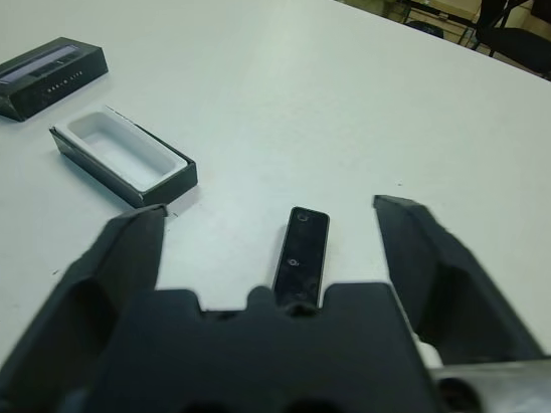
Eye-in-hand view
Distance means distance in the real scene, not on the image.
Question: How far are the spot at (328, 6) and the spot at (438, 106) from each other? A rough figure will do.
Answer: 13in

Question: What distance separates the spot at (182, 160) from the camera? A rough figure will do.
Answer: 9in

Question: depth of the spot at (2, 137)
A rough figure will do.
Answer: 10in

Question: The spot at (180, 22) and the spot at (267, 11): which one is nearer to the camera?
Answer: the spot at (180, 22)

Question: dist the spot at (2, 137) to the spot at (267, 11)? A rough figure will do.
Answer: 17in

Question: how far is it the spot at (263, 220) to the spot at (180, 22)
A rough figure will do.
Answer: 15in

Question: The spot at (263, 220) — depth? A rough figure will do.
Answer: 9in

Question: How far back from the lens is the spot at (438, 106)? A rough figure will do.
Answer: 14in

